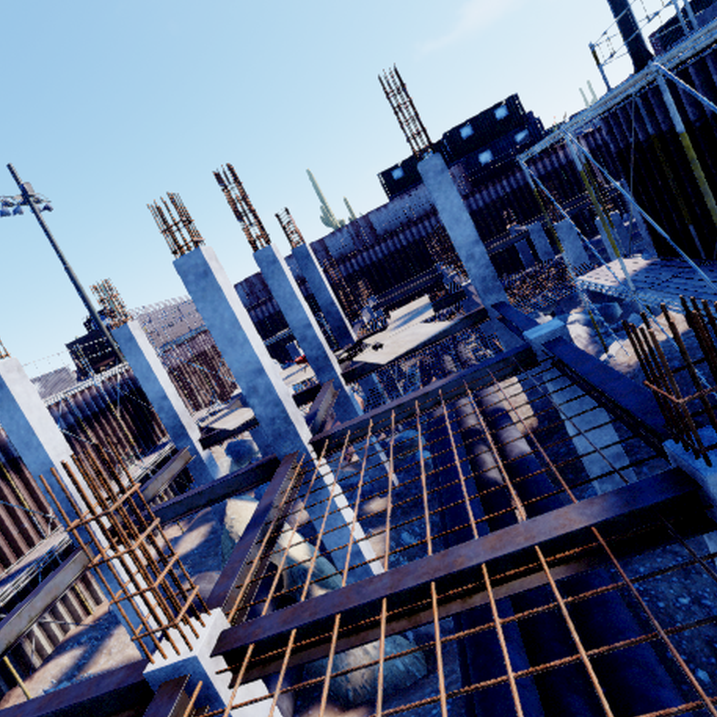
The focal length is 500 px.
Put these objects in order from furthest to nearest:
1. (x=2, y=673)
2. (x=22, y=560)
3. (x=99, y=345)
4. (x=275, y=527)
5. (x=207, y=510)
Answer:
(x=99, y=345) → (x=207, y=510) → (x=22, y=560) → (x=2, y=673) → (x=275, y=527)

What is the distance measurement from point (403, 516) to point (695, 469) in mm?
11635

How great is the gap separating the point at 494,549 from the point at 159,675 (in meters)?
3.28

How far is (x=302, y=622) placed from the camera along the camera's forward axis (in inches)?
180

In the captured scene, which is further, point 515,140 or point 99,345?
point 515,140

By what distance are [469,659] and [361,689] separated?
4312mm

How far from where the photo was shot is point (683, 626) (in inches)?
124

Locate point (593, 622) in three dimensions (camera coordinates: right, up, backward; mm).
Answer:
(2902, -3270, -6614)

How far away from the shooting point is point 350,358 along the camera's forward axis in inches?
606

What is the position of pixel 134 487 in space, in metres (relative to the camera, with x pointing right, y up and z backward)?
(-2.17, -1.23, -4.74)

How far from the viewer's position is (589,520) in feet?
13.5

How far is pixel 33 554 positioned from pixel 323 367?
33.7ft

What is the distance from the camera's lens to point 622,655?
603 centimetres

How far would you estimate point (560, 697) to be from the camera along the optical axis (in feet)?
19.3

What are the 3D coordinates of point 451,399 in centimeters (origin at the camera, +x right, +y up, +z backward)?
(164, -72, -927)

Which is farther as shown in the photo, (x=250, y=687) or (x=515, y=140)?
(x=515, y=140)

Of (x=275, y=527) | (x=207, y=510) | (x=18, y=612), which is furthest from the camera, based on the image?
(x=207, y=510)

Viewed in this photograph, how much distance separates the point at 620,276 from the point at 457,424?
5.62 m

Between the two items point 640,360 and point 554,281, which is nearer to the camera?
point 640,360

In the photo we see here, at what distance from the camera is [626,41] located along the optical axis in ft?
35.2

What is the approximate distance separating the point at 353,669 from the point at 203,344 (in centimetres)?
2970

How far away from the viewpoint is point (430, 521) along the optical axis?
14270 mm

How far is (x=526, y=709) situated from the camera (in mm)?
5273
